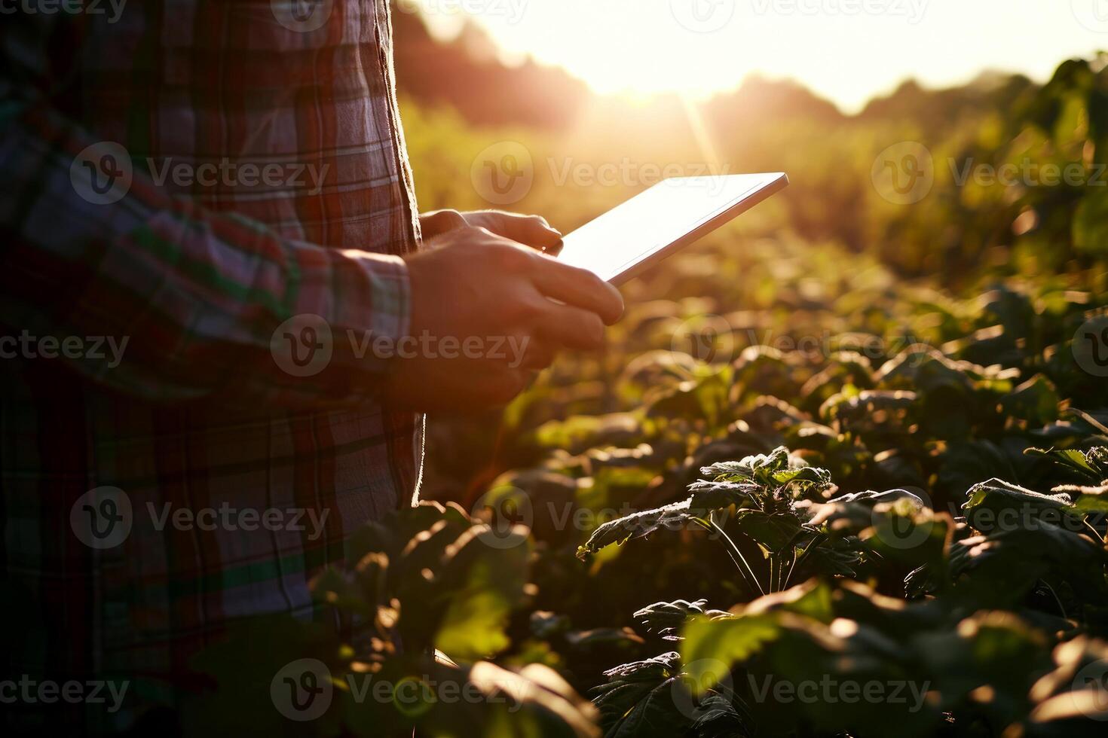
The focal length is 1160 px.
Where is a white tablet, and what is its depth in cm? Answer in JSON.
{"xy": [662, 223], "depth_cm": 84.0}
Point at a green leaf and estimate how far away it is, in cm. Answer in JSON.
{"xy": [636, 527], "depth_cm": 76.4}
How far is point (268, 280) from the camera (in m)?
0.605
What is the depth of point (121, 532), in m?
0.669
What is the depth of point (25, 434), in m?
0.671
